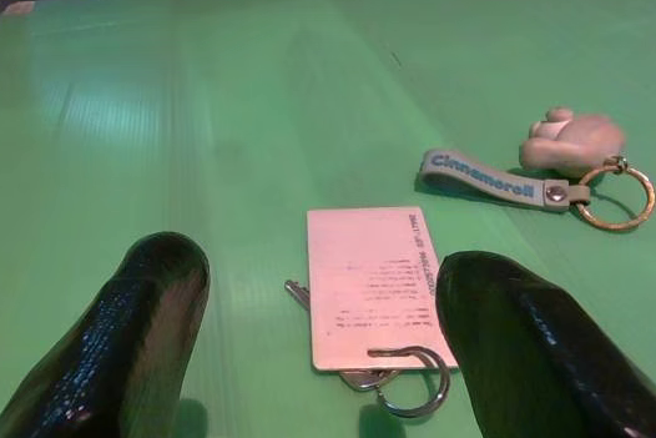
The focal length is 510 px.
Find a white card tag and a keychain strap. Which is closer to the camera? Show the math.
White card tag: at (372, 255), depth ≈ 20.0 cm
Keychain strap: at (447, 170), depth ≈ 22.2 cm
Depths: 20.0 < 22.2
Answer: white card tag
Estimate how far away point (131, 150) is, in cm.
26.7
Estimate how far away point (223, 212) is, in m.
0.227
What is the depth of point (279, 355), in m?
0.172
